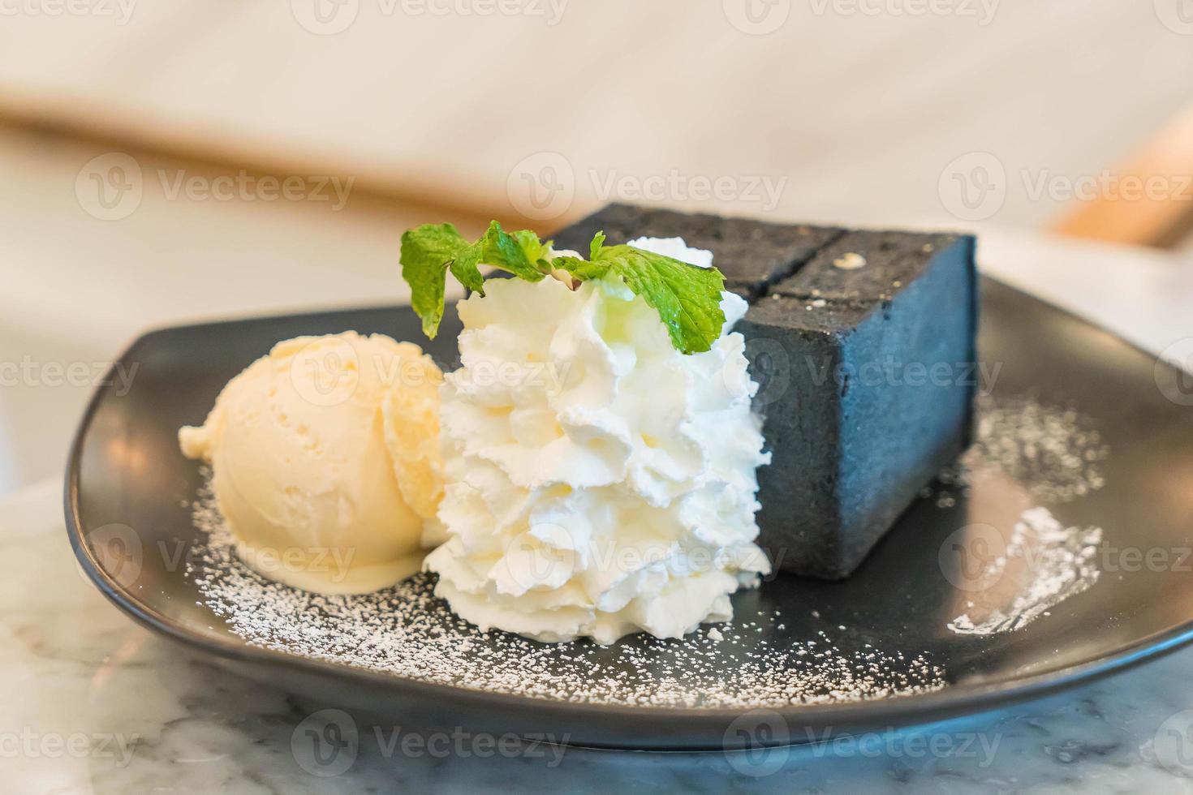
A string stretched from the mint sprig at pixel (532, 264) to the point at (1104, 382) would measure 164 mm.
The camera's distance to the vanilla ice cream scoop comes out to 392 mm.
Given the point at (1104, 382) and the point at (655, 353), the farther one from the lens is the point at (1104, 382).
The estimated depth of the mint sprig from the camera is 366 mm.
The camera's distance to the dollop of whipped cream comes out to 363 mm.
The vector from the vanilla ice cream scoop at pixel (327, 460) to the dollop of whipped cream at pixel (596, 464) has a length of 63 mm.
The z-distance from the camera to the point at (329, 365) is 403 mm.
